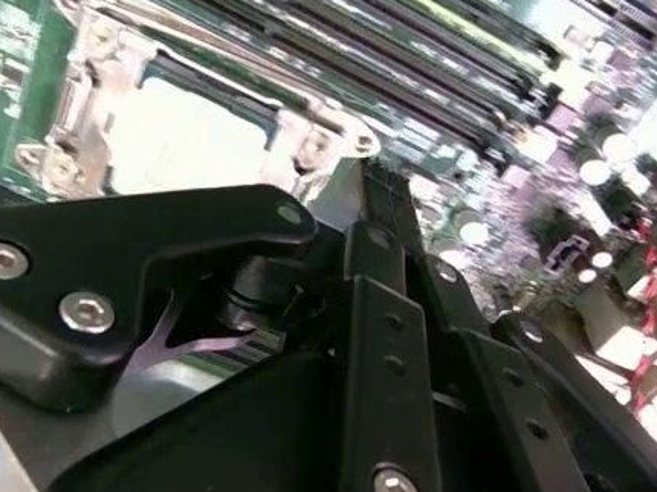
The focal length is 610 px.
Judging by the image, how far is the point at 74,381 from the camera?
69 millimetres

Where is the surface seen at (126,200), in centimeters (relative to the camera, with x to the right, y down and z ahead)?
(-3.2, -0.7, 9.4)

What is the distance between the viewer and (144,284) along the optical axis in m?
0.09

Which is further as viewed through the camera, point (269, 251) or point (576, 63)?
point (576, 63)

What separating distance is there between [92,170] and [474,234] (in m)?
0.12

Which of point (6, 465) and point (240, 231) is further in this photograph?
point (240, 231)

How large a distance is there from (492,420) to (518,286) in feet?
0.46

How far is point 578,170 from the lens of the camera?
0.19m

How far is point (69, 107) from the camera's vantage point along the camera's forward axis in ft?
0.59

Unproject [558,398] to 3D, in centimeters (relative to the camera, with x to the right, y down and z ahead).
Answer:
(4.1, 2.7, 10.9)

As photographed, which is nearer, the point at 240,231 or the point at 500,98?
the point at 240,231

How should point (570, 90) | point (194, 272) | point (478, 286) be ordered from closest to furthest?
point (194, 272), point (570, 90), point (478, 286)

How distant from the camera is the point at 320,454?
0.07 metres

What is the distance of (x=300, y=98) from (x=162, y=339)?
0.10m

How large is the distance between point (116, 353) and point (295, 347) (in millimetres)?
36

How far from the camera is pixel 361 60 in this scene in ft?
0.56

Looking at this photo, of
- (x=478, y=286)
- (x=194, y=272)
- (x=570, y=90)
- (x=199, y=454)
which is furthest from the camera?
(x=478, y=286)

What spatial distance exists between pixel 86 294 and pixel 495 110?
13.7cm

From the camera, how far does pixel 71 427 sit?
7.1 cm

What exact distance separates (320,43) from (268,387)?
0.391ft

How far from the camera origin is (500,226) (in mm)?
204

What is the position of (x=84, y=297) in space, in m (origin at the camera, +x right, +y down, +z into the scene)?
(-0.030, 0.006, 0.074)

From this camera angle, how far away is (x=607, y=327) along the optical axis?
0.20m
